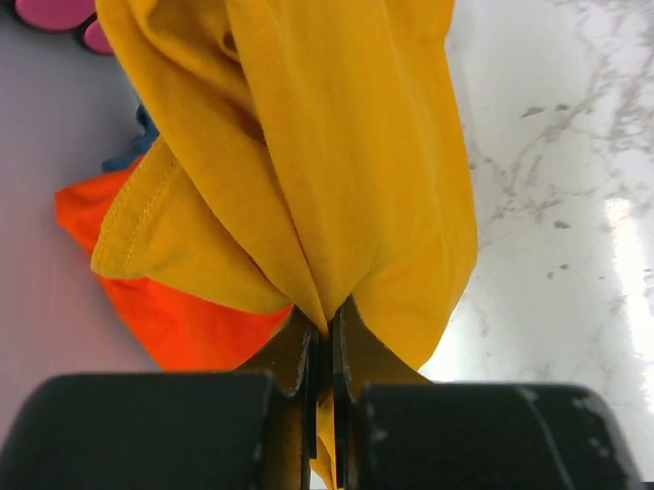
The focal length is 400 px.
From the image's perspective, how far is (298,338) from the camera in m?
0.095

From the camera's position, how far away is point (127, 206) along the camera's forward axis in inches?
4.04

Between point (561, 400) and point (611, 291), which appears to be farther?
point (611, 291)

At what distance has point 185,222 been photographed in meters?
0.107

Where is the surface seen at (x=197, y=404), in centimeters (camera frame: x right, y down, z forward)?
(-1.1, 1.3, 3.2)

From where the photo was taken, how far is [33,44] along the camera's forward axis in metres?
0.362

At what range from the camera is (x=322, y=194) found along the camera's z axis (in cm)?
10.7

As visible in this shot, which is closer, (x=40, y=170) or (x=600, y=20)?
(x=600, y=20)

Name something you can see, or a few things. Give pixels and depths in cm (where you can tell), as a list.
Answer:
- mustard-yellow t-shirt (337,153)
- red-orange t-shirt (174,316): 35.6 cm

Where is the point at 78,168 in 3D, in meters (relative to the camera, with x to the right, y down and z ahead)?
(-0.242, -0.074, 0.377)

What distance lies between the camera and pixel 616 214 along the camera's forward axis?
0.991 ft

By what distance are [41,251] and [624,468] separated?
0.397m

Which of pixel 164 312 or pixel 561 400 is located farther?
pixel 164 312

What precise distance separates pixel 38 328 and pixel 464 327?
1.142 ft

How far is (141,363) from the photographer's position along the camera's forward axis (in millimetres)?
396

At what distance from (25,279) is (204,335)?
145mm

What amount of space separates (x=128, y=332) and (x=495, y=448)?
16.67 inches

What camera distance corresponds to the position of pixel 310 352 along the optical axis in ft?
0.293
